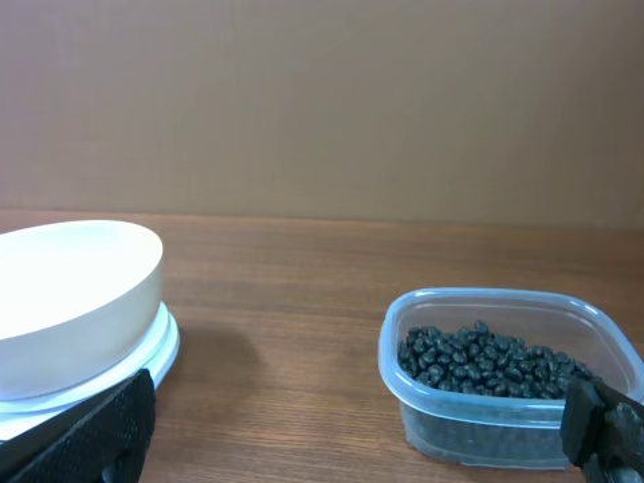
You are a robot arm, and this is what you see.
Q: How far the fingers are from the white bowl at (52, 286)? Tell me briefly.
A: 378 millimetres.
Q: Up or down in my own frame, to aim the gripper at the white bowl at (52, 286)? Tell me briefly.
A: Go down.
